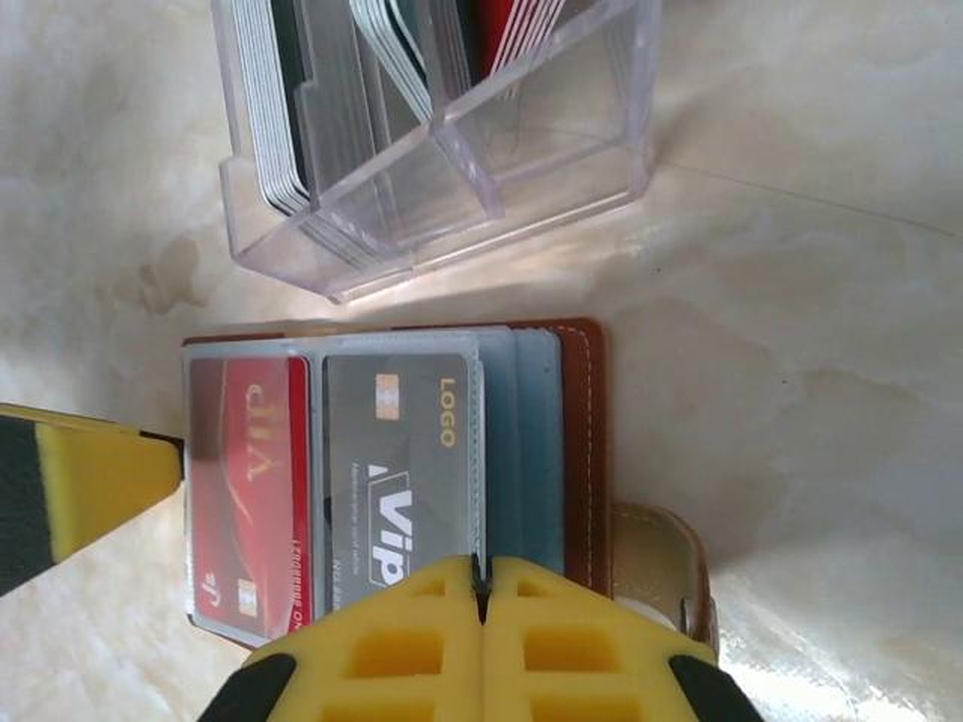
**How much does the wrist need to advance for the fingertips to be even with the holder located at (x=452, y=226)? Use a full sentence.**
In the gripper's forward direction, the gap from the tips to the holder located at (x=452, y=226) measures 0.077 m.

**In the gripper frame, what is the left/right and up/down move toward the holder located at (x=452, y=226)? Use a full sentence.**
In the gripper frame, pointing the fingers straight at the holder located at (x=452, y=226) calls for a shift of 0.008 m to the left and 0.040 m up.

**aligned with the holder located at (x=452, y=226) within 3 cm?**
no

